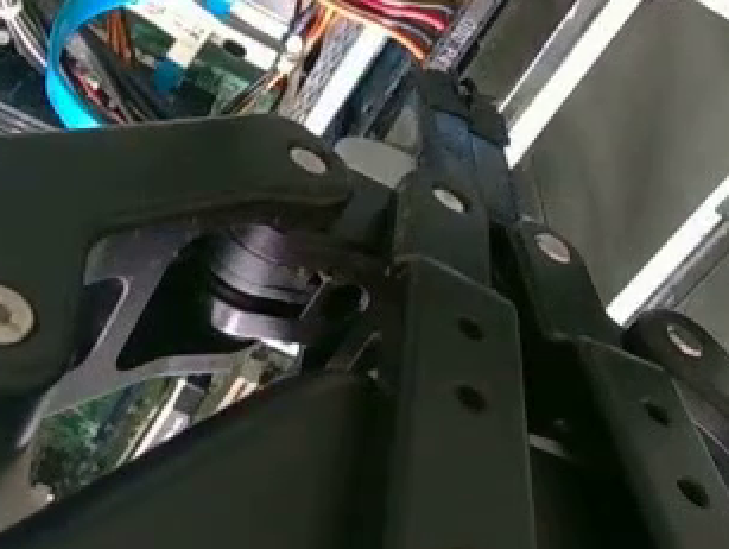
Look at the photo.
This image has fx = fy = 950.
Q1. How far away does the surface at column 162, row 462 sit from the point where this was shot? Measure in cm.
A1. 7.1

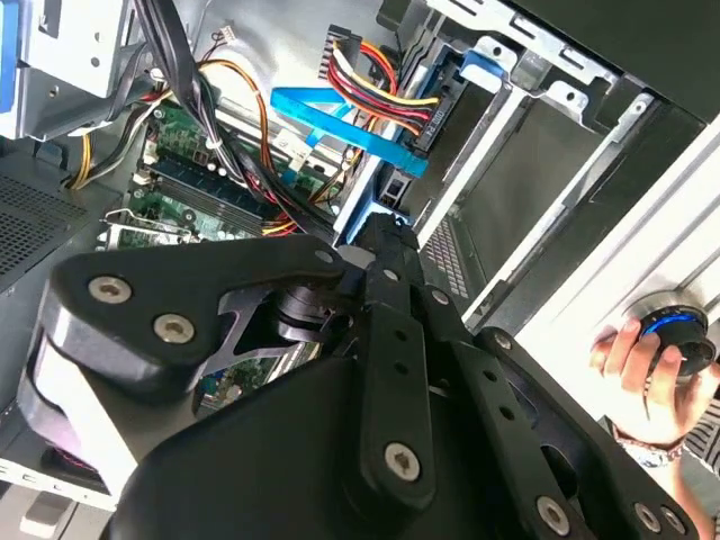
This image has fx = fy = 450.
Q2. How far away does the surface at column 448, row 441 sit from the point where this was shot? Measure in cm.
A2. 8.0

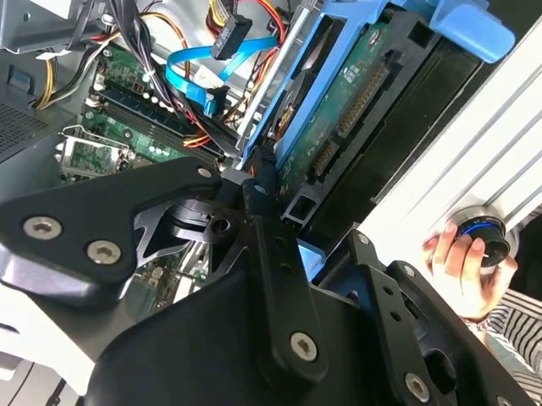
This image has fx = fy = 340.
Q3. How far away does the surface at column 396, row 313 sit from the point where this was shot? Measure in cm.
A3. 8.4

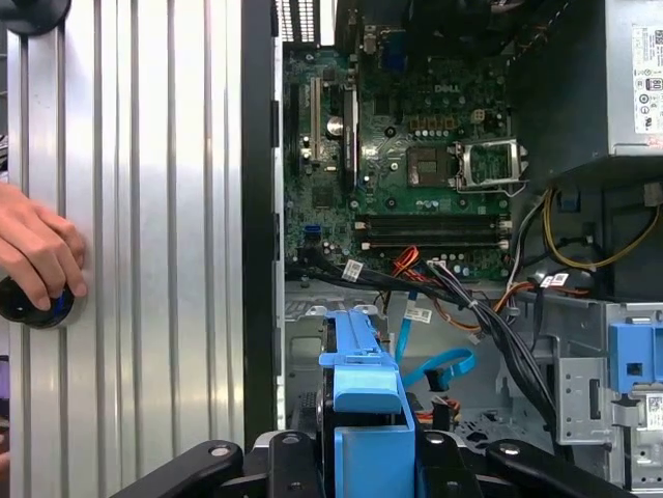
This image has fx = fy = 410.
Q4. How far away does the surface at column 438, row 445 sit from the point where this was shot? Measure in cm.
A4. 11.0

